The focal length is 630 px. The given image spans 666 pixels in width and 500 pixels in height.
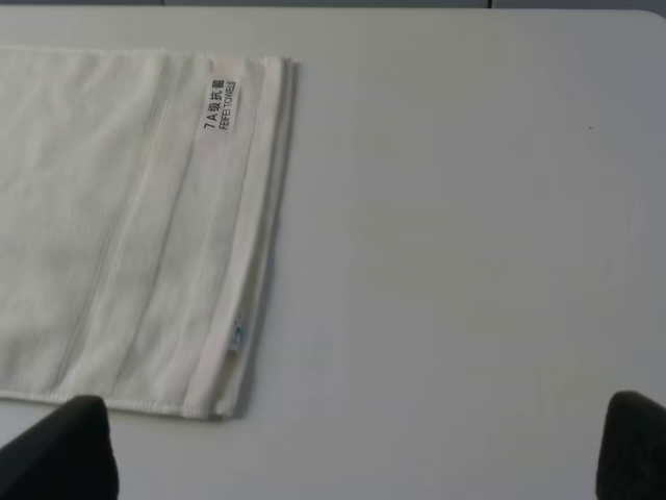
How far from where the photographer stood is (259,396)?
1.300ft

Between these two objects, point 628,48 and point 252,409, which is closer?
point 252,409

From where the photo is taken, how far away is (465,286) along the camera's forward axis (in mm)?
437

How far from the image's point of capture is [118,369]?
0.402 meters

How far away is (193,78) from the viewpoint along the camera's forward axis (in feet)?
1.778

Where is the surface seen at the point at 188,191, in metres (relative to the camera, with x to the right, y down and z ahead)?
(-0.111, -0.046, 0.479)

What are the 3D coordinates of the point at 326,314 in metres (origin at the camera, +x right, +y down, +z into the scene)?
(-0.006, 0.042, 0.426)

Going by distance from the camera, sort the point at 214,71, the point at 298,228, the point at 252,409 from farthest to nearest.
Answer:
1. the point at 214,71
2. the point at 298,228
3. the point at 252,409

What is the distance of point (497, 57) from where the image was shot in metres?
0.556

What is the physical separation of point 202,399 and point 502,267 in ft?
0.724

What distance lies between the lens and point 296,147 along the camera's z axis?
1.649 feet

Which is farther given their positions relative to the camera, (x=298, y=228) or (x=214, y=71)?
(x=214, y=71)

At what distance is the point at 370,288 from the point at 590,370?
149 millimetres

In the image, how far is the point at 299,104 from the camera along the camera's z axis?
0.526 metres

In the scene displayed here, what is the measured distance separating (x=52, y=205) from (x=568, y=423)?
384 millimetres

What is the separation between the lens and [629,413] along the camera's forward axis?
0.327 feet

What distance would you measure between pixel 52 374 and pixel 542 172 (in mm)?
374

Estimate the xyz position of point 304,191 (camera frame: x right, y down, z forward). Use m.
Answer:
(-0.024, -0.046, 0.480)

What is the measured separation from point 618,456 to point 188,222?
0.396m

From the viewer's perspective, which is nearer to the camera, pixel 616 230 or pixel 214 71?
pixel 616 230

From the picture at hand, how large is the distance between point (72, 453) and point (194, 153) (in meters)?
0.423

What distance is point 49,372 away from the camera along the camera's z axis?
1.322 ft

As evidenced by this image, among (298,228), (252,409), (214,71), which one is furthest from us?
(214,71)
